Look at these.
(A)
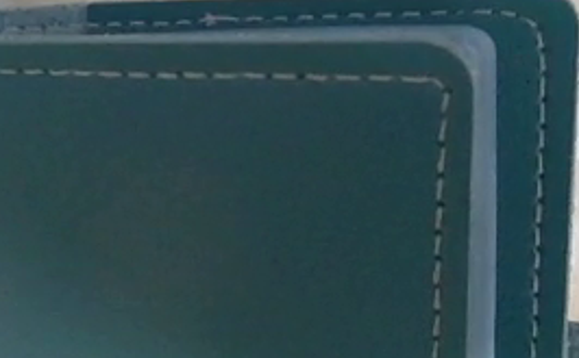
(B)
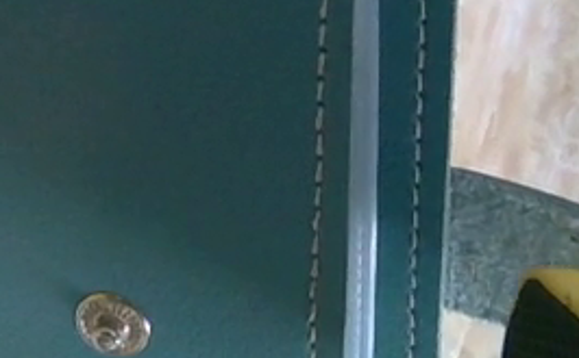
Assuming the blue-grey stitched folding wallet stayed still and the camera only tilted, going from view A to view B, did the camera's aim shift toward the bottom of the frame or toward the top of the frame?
Toward the bottom of the frame
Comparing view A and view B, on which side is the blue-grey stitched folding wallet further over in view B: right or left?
Left
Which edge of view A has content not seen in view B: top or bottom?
Top
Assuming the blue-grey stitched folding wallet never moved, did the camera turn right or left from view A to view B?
Right
